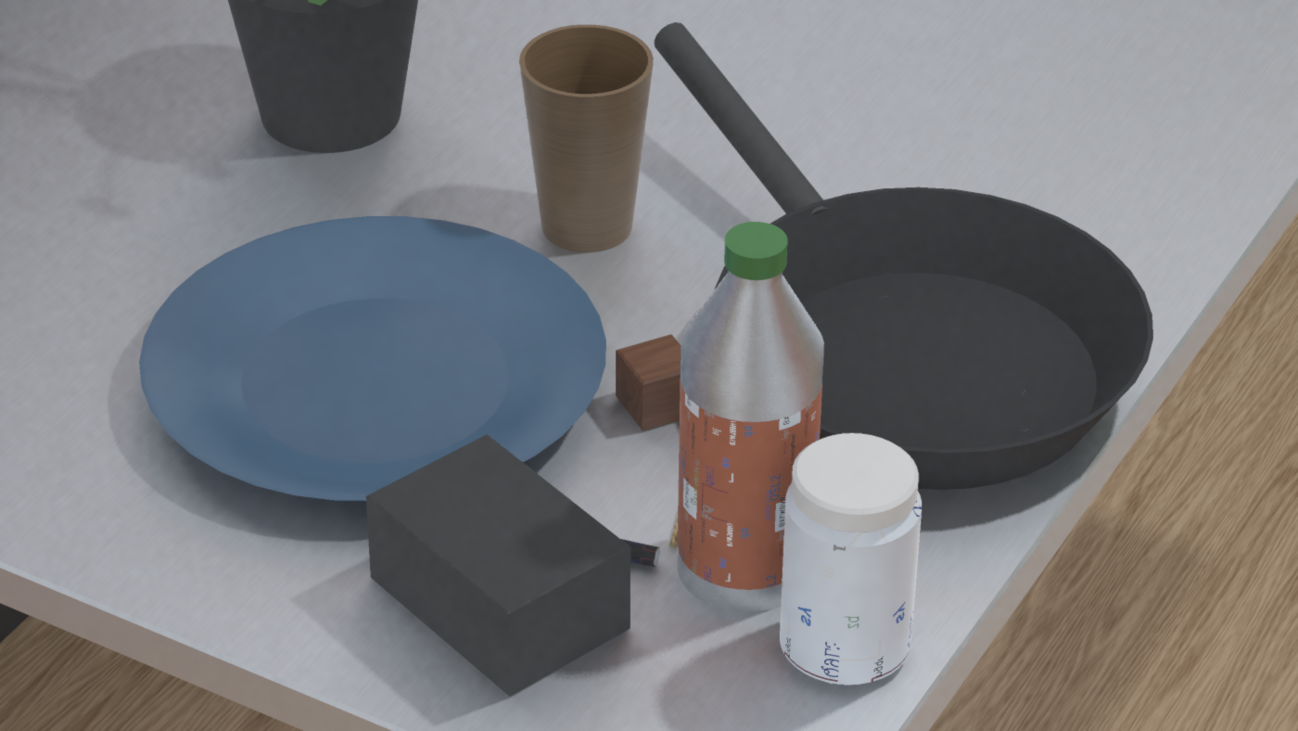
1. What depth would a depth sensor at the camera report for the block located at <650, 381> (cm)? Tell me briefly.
177 cm from the camera.
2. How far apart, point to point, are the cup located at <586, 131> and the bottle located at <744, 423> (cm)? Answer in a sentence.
That's roughly 31 cm.
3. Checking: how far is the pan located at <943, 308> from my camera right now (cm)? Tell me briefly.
Depth: 187 cm.
